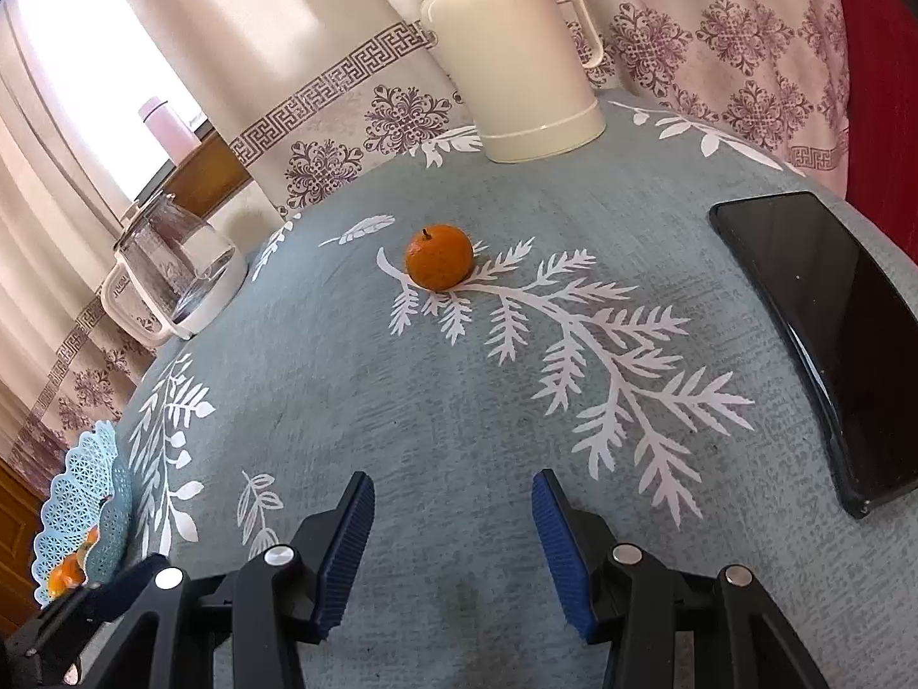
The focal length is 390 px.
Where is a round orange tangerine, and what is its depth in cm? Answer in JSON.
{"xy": [438, 256], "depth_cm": 21.0}
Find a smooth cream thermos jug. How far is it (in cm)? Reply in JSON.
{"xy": [513, 67], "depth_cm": 23.9}
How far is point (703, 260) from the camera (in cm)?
15.1
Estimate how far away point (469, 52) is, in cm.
23.8
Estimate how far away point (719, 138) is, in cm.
19.3
